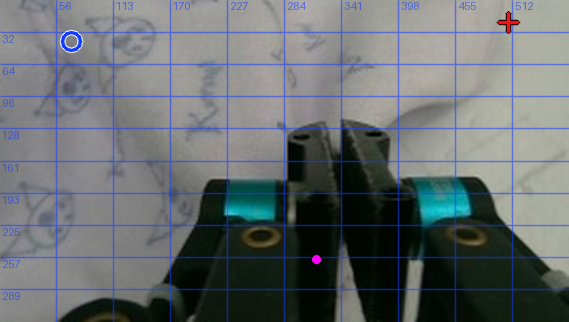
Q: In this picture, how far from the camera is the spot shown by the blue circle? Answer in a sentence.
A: It's about 168 mm away.
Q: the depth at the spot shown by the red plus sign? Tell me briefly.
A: Roughly 209 mm.
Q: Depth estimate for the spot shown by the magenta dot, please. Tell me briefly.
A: Roughly 82 mm.
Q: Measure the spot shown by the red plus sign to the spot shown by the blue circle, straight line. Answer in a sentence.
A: The distance is about 186 mm.
